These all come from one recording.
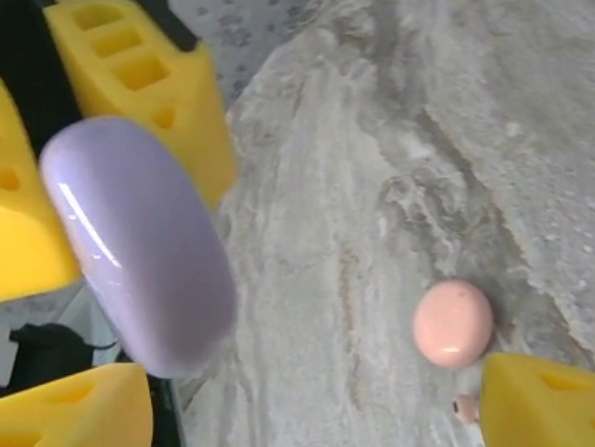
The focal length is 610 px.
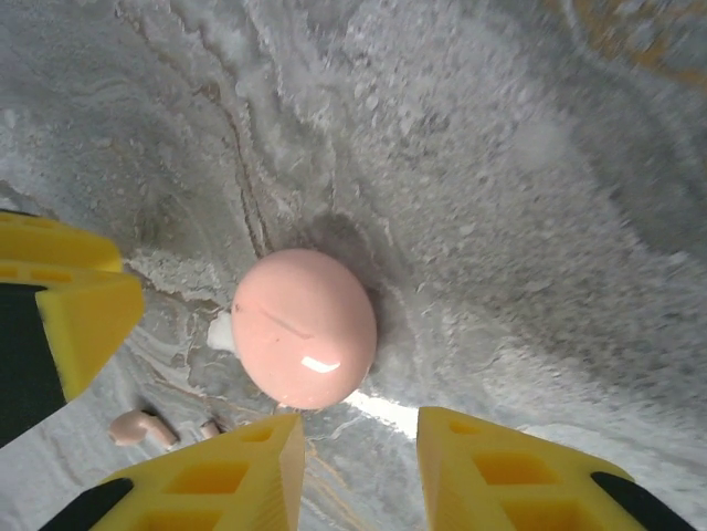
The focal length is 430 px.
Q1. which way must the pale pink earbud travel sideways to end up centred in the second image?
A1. right

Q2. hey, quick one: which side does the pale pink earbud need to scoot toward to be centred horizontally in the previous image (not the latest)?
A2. left

